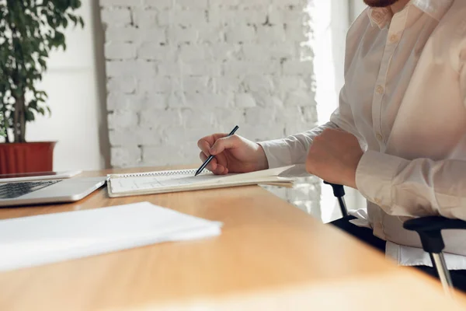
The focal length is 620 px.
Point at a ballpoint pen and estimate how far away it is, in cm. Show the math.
Location: (212, 156)
Edges: (195, 176), (238, 126)
Span in the image = sqrt((238 - 195)^2 + (176 - 126)^2) = 66 px
Actual span: about 12.1 cm
Distance from the camera = focal length * actual span / span in the image = 620 * 12.1 / 66 = 113.7 cm
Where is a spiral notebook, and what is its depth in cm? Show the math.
Location: (189, 181)
Edges: (109, 184), (290, 178)
Span in the image = sqrt((290 - 109)^2 + (184 - 178)^2) = 181 px
Actual span: about 30.1 cm
Distance from the camera = focal length * actual span / span in the image = 620 * 30.1 / 181 = 103.1 cm
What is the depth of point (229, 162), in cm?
121.7
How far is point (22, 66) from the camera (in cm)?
168.9
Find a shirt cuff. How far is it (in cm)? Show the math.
Location: (377, 177)
Edges: (377, 152), (377, 204)
Span in the image = 204 - 152 = 52 px
Actual span: about 7.8 cm
Distance from the camera = focal length * actual span / span in the image = 620 * 7.8 / 52 = 93.0 cm
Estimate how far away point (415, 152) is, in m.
1.019
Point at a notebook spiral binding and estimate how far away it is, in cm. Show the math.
Location: (165, 173)
Edges: (120, 176), (210, 171)
Span in the image = sqrt((210 - 120)^2 + (176 - 171)^2) = 90 px
Actual span: about 17.7 cm
Distance from the camera = focal length * actual span / span in the image = 620 * 17.7 / 90 = 121.9 cm
